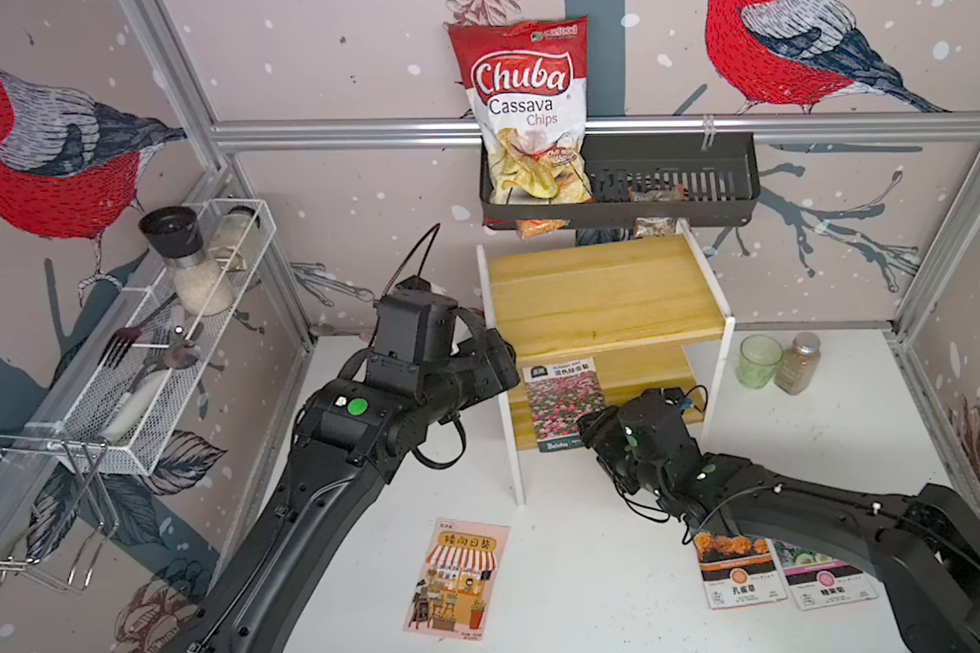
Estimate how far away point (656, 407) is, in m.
0.703
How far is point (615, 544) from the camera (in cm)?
94.6
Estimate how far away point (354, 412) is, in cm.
49.1
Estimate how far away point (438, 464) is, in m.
0.593
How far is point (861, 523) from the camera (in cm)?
52.2
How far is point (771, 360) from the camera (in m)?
1.123
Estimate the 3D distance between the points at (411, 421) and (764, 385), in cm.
79.2
